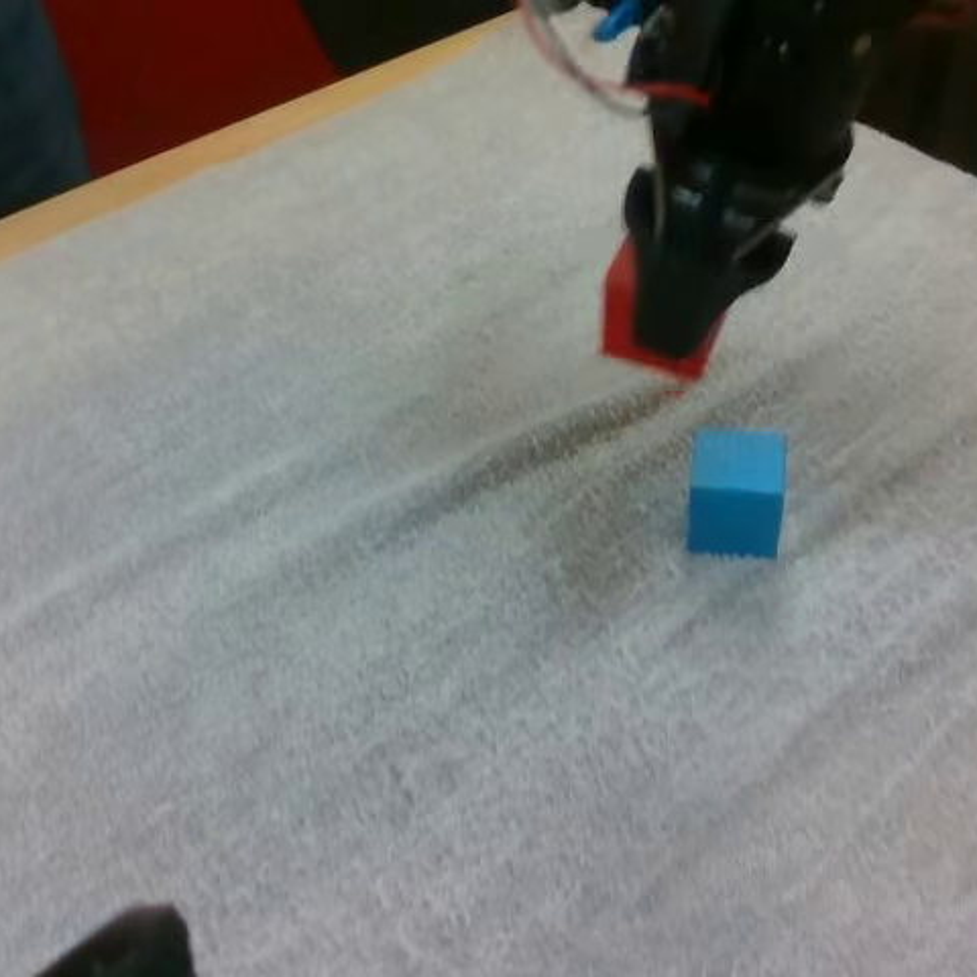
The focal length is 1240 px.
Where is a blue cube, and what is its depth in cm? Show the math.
Pixel: (737, 467)
Endpoints: (733, 555), (741, 429)
Size in pixels = sqrt((741 - 733)^2 + (555 - 429)^2) = 126 px
Physical size ≈ 5.5 cm
Distance from the camera = focal length * physical size / size in pixels = 1240 * 5.5 / 126 = 54.1 cm
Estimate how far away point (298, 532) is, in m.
0.543
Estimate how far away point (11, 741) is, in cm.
46.2
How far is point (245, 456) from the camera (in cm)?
58.1
